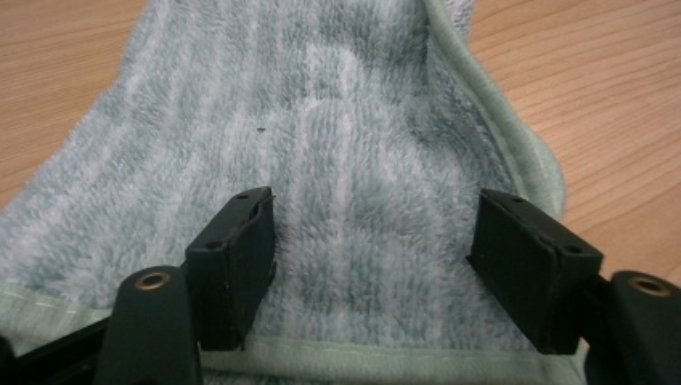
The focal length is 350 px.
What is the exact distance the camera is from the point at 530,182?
0.099 m

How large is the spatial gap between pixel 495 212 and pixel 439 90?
0.046 m

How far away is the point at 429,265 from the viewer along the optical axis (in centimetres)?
9.0

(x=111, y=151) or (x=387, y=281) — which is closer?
(x=387, y=281)

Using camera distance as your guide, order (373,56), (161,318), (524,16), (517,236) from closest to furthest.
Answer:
(161,318) → (517,236) → (373,56) → (524,16)

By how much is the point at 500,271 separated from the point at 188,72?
0.396ft

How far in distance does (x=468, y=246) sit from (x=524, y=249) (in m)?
0.021

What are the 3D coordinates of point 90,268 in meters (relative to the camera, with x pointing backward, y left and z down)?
(-0.092, 0.067, 0.020)

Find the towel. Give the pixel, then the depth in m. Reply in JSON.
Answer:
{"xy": [346, 121], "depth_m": 0.107}

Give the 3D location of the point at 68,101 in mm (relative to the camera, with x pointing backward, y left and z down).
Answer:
(-156, 123, -41)

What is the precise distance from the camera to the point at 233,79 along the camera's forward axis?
0.125m

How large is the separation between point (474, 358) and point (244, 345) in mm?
52

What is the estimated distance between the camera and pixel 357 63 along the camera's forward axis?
0.123 metres

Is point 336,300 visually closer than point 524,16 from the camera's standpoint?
Yes

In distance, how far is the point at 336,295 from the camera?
0.282 ft

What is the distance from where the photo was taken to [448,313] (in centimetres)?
8.4

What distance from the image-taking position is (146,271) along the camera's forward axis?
66 mm

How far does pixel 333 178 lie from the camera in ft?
0.317
